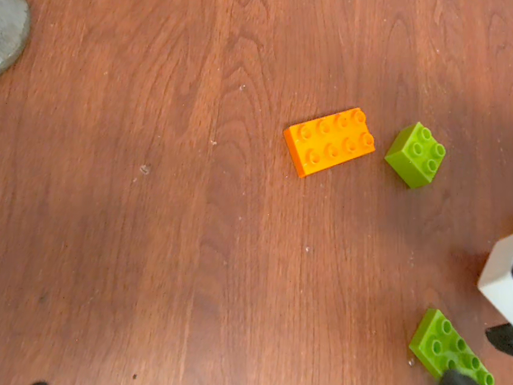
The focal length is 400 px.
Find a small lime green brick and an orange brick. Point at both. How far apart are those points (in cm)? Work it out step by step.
Small lime green brick: pixel (415, 155), depth: about 29.3 cm
Orange brick: pixel (332, 140), depth: about 28.1 cm
Difference in the image plane: about 6.4 cm
Depth difference = 29.3 - 28.1 = 1.2 cm
Straight-line distance = sqrt(difference in the image plane^2 + depth difference^2) = sqrt(6.4^2 + 1.2^2) = 6.5 cm
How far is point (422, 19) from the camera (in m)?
0.360
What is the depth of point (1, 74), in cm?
20.5
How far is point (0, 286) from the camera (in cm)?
18.9
